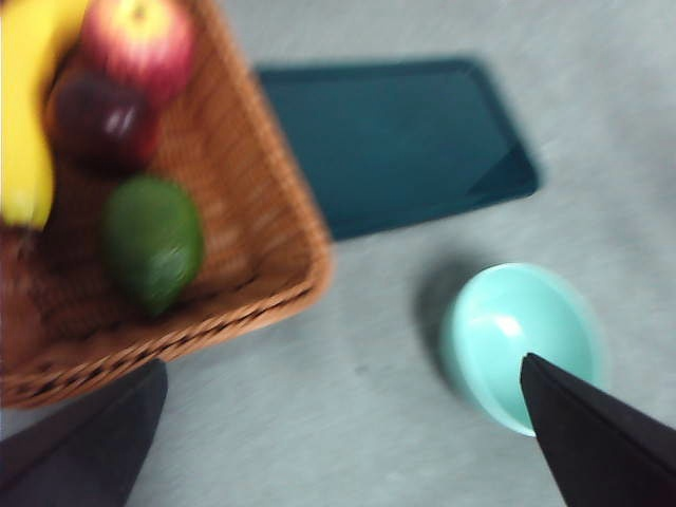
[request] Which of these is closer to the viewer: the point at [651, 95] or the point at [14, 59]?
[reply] Should be the point at [14, 59].
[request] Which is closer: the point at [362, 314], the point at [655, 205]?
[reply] Closer: the point at [362, 314]
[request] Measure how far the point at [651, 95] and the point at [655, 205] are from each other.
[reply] Estimated: 16.9cm.
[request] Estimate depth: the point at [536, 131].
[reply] 50.3cm.
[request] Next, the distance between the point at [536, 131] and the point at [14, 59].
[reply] About 45.2cm, straight-line.
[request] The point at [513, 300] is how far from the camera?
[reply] I'd estimate 38.5cm.
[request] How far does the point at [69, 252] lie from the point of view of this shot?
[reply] About 29.6cm.
